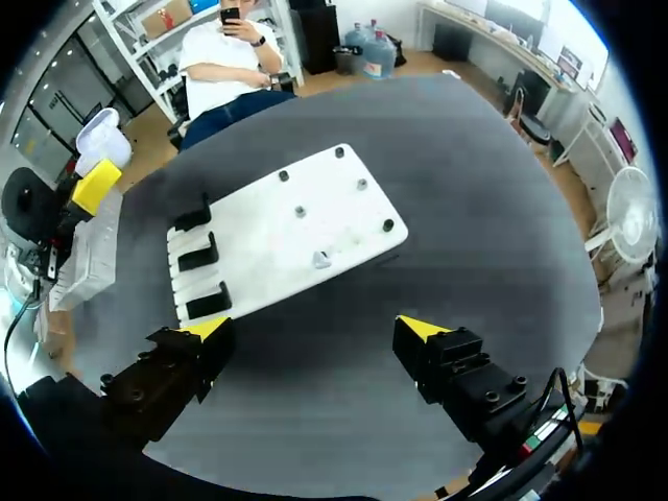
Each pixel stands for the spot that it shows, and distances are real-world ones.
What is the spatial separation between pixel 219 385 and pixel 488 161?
0.494 meters

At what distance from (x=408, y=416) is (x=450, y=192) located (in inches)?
10.87

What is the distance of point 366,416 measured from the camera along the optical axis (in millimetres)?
175

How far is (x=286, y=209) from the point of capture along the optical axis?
26.3 centimetres

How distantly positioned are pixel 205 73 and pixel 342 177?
0.914 m

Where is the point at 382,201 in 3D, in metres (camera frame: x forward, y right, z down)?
(0.250, 0.071, -0.049)

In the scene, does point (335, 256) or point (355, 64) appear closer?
point (335, 256)

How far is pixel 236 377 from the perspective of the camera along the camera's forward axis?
204mm

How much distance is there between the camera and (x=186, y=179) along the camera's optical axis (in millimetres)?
324

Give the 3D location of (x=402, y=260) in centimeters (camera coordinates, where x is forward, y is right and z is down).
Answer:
(22.9, 8.8, 1.9)

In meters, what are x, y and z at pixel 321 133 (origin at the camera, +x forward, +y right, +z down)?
(0.313, 0.000, -0.171)

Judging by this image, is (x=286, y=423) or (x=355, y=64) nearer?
(x=286, y=423)

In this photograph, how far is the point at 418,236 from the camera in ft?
0.774

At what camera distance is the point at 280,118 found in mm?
341

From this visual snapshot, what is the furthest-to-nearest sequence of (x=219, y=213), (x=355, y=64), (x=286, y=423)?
(x=355, y=64), (x=219, y=213), (x=286, y=423)

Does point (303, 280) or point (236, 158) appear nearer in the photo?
point (303, 280)

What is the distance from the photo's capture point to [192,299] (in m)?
0.237

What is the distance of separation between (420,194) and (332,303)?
0.556 ft

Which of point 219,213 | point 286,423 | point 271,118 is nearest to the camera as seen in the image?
point 286,423

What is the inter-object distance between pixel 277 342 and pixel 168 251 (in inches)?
8.14

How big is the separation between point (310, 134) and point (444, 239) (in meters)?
0.245

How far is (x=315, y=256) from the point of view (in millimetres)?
230

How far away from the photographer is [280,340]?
215 mm
